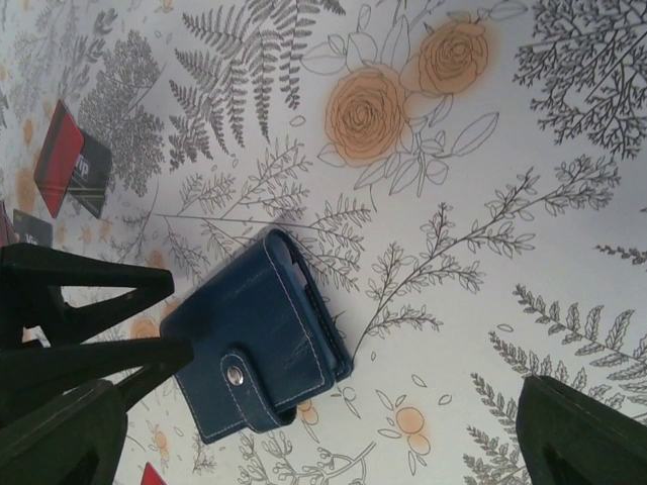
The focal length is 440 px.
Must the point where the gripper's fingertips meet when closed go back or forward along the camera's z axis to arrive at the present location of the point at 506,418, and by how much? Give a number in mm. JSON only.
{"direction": "forward", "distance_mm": 63}

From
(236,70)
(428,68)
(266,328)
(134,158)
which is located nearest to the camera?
(428,68)

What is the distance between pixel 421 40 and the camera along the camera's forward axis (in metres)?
0.168

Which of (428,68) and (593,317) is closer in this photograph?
(593,317)

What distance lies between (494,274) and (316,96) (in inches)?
4.30

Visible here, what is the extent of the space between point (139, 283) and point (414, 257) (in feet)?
0.490

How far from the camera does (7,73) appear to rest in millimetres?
403

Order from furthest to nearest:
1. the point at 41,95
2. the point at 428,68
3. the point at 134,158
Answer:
the point at 41,95 > the point at 134,158 > the point at 428,68

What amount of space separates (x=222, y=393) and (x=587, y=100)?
20.2 centimetres

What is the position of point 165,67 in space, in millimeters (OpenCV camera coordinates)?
(-96, -106, 261)

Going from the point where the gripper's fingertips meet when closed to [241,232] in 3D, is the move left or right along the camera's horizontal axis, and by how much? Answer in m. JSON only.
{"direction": "left", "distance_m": 0.045}

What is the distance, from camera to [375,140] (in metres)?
0.182

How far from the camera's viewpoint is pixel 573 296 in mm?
143

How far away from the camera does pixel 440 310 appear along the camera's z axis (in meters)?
0.170

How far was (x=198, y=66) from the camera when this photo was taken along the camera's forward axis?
244 mm

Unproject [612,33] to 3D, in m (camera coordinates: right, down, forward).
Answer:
(0.088, -0.063, 0.133)

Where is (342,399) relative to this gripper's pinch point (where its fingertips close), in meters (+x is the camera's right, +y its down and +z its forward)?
(0.008, 0.038, 0.105)

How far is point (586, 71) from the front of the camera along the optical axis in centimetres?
13.7

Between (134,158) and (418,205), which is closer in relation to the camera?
(418,205)

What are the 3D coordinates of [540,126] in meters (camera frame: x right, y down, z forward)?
(0.072, -0.039, 0.146)

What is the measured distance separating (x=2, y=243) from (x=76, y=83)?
0.215 m

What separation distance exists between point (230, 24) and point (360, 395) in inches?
7.76

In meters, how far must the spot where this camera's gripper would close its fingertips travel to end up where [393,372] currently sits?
0.095

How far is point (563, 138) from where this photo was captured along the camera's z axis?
0.142 metres

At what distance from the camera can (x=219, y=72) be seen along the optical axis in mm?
234

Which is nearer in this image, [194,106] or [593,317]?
[593,317]
